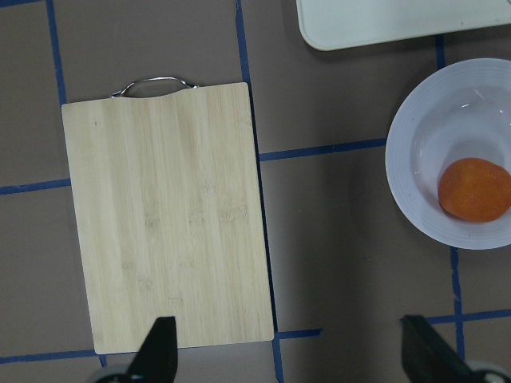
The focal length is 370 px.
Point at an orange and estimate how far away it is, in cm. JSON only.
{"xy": [474, 187], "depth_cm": 40.6}
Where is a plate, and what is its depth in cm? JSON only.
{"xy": [455, 117], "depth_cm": 45.2}
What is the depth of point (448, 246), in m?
0.47
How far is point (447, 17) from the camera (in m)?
0.45
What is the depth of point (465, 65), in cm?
42.4
